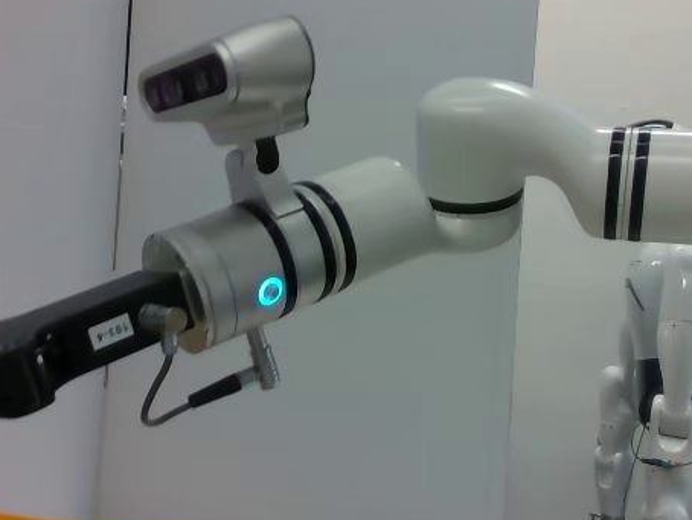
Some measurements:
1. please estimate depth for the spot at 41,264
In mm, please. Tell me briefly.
Looks like 775 millimetres.
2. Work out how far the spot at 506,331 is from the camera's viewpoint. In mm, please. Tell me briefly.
848 millimetres or so.
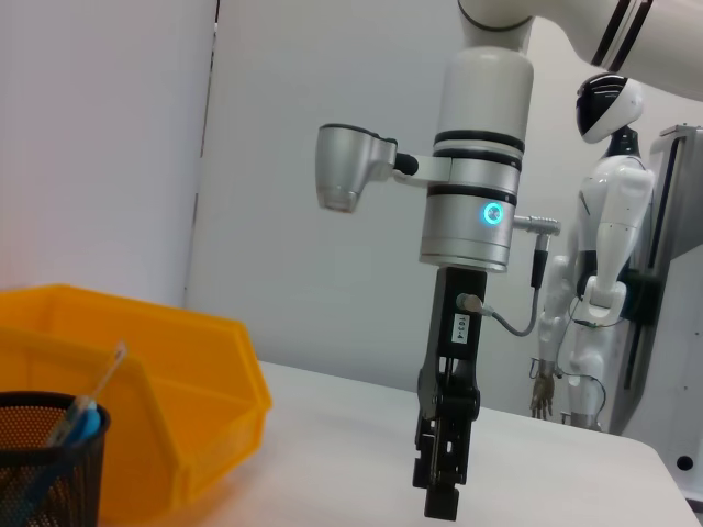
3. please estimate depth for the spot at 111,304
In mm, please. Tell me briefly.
Looks like 566 millimetres.
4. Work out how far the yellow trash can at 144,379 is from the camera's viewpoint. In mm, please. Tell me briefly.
411 millimetres or so.
